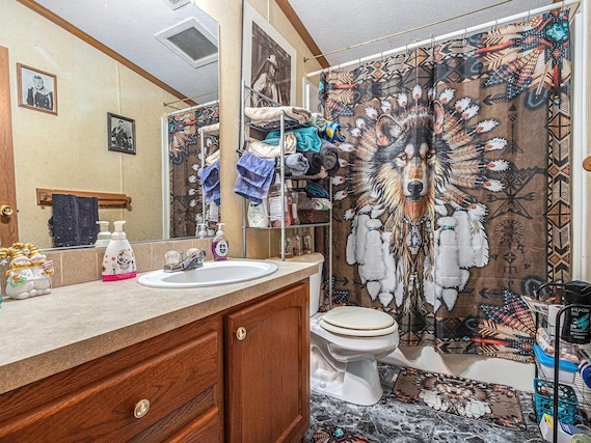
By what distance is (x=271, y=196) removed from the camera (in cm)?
168

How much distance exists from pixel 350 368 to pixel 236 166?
131 cm

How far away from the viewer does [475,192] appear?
1.80 metres

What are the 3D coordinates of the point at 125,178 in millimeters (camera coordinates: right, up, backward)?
(-660, 165, -1132)

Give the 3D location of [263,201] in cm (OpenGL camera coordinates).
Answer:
(-18, 11, -164)

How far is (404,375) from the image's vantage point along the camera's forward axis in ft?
6.42

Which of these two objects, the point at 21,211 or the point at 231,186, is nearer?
the point at 21,211

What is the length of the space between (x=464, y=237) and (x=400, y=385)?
0.97 m

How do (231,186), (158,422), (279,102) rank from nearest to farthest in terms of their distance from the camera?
(158,422) → (231,186) → (279,102)

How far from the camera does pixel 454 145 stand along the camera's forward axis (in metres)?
1.83

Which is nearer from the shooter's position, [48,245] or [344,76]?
[48,245]

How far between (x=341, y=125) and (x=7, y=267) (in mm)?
1925

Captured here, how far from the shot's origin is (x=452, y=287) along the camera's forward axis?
184 cm

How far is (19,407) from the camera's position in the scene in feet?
1.42

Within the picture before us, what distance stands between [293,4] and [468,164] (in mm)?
1533

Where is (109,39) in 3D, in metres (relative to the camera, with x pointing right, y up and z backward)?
(-0.69, 0.67, -1.08)

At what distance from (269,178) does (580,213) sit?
163 cm

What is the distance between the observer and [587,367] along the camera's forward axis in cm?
105

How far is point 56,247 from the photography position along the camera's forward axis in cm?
92

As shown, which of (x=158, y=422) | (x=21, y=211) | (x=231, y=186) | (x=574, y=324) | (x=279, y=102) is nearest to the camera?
(x=158, y=422)

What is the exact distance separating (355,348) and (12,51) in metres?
1.74

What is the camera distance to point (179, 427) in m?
0.68
